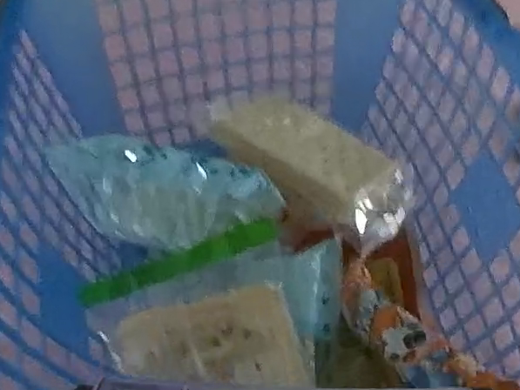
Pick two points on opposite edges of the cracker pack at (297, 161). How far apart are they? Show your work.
True span ≈ 10.5 cm
Opposite edges: (211, 107), (403, 227)
Span in pixels = √((403 - 211)² + (227 - 107)²) = 226 px
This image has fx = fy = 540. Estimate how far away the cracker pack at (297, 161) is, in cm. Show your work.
Depth = focal length · true span / span in pixels = 540 · 10.5 / 226 = 25.1 cm
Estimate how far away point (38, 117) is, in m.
0.176
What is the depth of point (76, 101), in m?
0.218
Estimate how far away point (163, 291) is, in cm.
16.1
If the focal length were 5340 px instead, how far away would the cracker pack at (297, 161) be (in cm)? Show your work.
Depth = focal length · true span / span in pixels = 5340 · 10.5 / 226 = 248.1 cm
